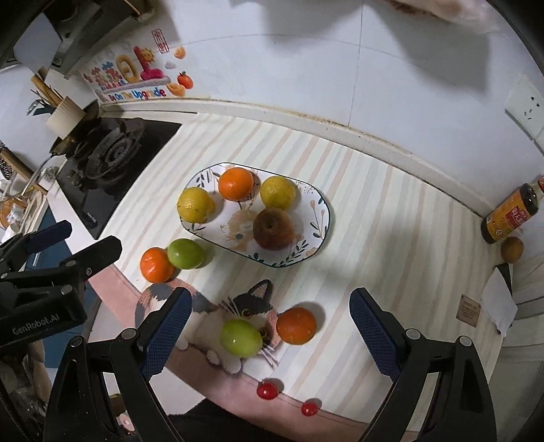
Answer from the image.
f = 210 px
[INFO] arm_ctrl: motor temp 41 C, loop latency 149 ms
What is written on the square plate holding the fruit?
The plate is oval, not square, and shows no visible writing.
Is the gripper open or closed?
Open.
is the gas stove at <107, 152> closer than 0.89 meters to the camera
yes
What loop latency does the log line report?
149 ms
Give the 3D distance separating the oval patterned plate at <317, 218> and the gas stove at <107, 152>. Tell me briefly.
Estimated: 0.686 meters.
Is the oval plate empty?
No, there is fruit on it.
